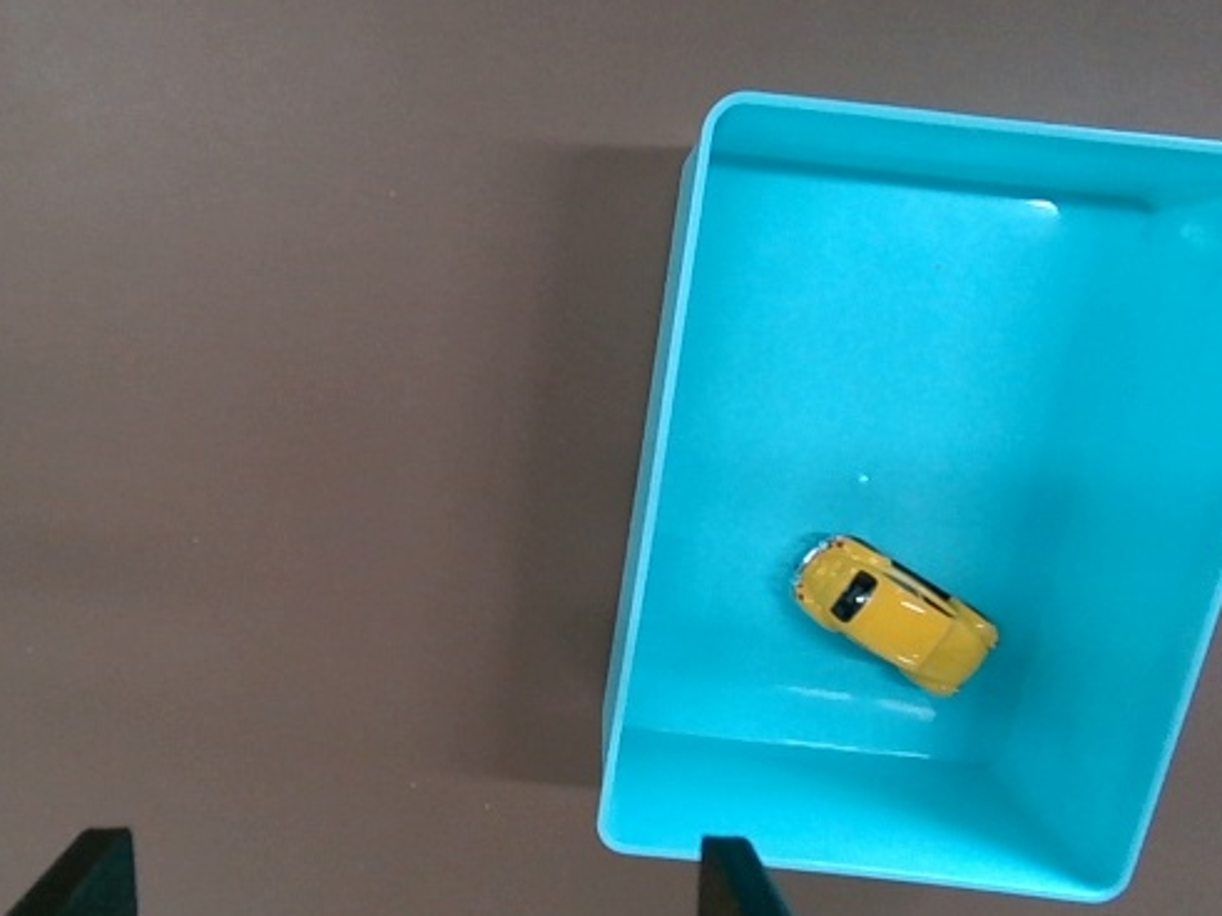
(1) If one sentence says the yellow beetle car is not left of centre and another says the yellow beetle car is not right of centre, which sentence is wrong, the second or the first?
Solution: the second
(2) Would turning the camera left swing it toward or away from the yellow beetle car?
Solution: away from
